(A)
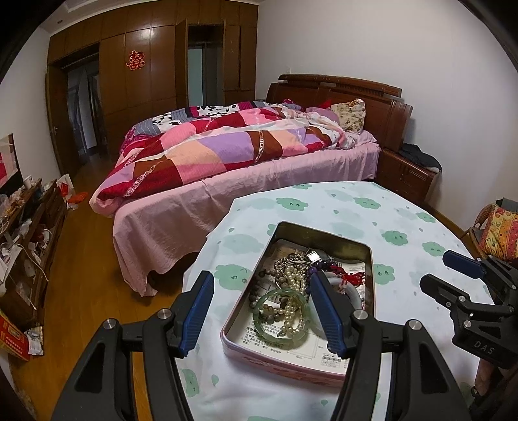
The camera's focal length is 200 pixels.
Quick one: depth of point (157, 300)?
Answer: around 33.2 in
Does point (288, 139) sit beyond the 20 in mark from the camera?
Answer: yes
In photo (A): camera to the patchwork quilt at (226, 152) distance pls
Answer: around 33.5 in
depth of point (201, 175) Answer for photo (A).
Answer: around 31.2 in
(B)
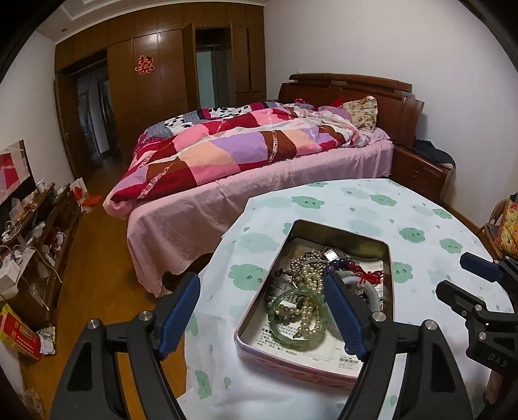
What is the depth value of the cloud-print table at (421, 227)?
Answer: around 12.7 in
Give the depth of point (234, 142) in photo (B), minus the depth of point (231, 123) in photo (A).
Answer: -8.5 in
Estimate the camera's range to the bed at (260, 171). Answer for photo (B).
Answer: around 34.9 in
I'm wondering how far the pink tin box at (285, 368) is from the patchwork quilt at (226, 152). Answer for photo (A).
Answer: around 33.7 in
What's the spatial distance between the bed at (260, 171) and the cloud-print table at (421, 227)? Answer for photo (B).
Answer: around 27.6 in
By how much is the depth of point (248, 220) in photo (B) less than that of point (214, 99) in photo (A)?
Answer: 100.4 in
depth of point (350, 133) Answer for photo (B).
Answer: around 46.7 in
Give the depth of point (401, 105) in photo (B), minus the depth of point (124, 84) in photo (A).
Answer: -24.3 in
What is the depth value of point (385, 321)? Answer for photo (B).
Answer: around 2.4 in
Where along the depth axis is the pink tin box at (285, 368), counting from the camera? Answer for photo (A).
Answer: around 5.5 in
